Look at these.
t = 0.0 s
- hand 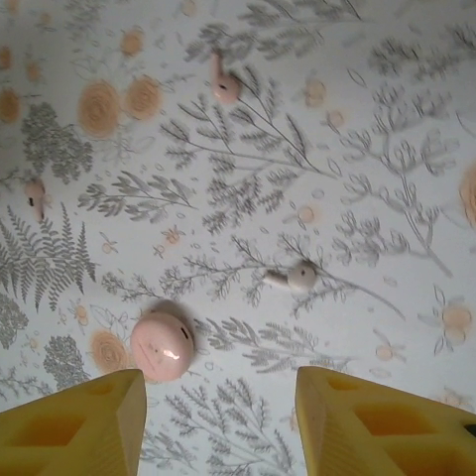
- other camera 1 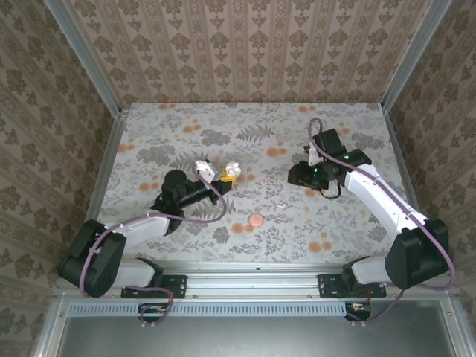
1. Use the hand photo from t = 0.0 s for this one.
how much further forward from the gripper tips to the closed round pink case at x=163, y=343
approx. 14.1 centimeters
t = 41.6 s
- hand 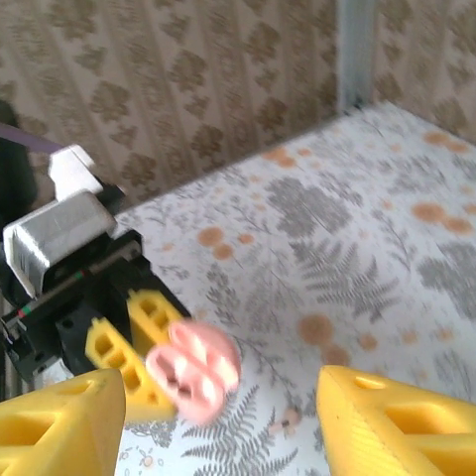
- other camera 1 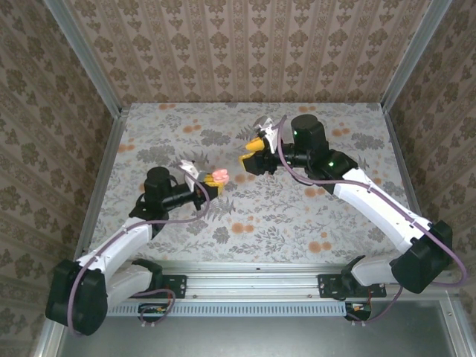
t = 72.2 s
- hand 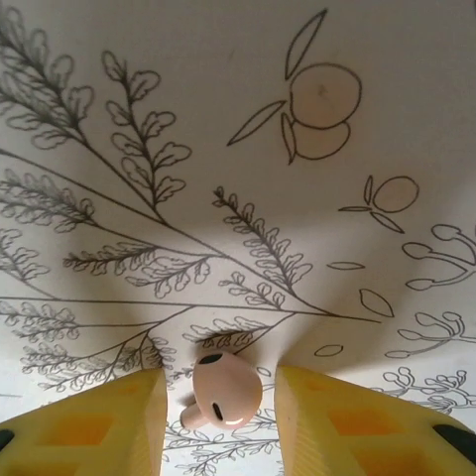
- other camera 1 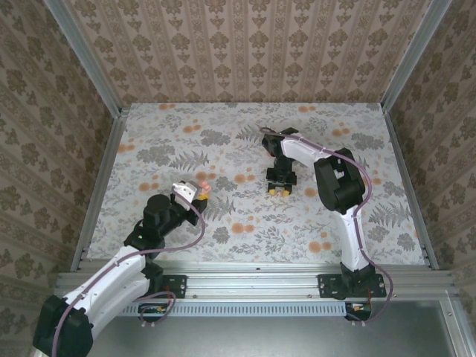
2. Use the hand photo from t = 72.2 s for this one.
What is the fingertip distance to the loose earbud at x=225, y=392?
approx. 1.3 centimeters
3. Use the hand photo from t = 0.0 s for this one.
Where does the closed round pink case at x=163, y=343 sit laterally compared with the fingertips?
left 3.6 centimeters
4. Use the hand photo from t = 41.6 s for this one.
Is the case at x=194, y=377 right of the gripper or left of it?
left
